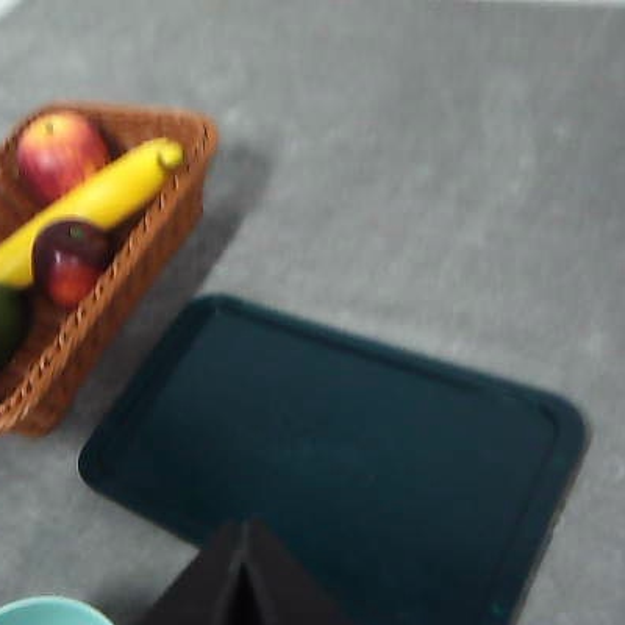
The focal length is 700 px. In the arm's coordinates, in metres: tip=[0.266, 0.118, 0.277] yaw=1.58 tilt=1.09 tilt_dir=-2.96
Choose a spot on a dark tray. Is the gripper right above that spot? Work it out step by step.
Dark tray: pixel (339, 467)
Going straight down, the gripper lands: below the picture
Error right in the picture ≈ -0.018 m
Error up in the picture ≈ 0.158 m
Picture right, in the arm's axes = (cos(yaw), sin(yaw)) = (cos(1.58), sin(1.58)) = (-0.009, 1.000)
Picture up, in the arm's axes = (-sin(yaw), cos(yaw)) = (-1.000, -0.009)
Move = error right × picture right + error up × picture up = -0.018 × (-0.009, 1.000) + 0.158 × (-1.000, -0.009) = (-0.158, -0.019) m
New position = tip + move = (0.266, 0.118) + (-0.158, -0.019) = (0.108, 0.099) m
Length of the move = √((-0.158)² + (-0.019)²) = 0.159 m
Lined up (within 0.02 m)? 0.159 ≥ 0.02, so no
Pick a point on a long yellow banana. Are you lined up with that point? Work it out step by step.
Long yellow banana: pixel (77, 210)
Going straight down, the gripper lands: below the picture
Error right in the picture ≈ -0.177 m
Error up in the picture ≈ 0.358 m
Picture right, in the arm's axes = (cos(yaw), sin(yaw)) = (cos(1.58), sin(1.58)) = (-0.009, 1.000)
Picture up, in the arm's axes = (-sin(yaw), cos(yaw)) = (-1.000, -0.009)
Move = error right × picture right + error up × picture up = -0.177 × (-0.009, 1.000) + 0.358 × (-1.000, -0.009) = (-0.356, -0.180) m
New position = tip + move = (0.266, 0.118) + (-0.356, -0.180) = (-0.090, -0.062) m
Length of the move = √((-0.356)² + (-0.180)²) = 0.399 m
Lined up (within 0.02 m)? 0.399 ≥ 0.02, so no
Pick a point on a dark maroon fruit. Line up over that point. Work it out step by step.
Dark maroon fruit: pixel (72, 260)
Going straight down, the gripper lands: below the picture
Error right in the picture ≈ -0.172 m
Error up in the picture ≈ 0.304 m
Picture right, in the arm's axes = (cos(yaw), sin(yaw)) = (cos(1.58), sin(1.58)) = (-0.009, 1.000)
Picture up, in the arm's axes = (-sin(yaw), cos(yaw)) = (-1.000, -0.009)
Move = error right × picture right + error up × picture up = -0.172 × (-0.009, 1.000) + 0.304 × (-1.000, -0.009) = (-0.302, -0.175) m
New position = tip + move = (0.266, 0.118) + (-0.302, -0.175) = (-0.036, -0.057) m
Length of the move = √((-0.302)² + (-0.175)²) = 0.349 m
Lined up already (within 0.02 m)? 0.349 ≥ 0.02, so no
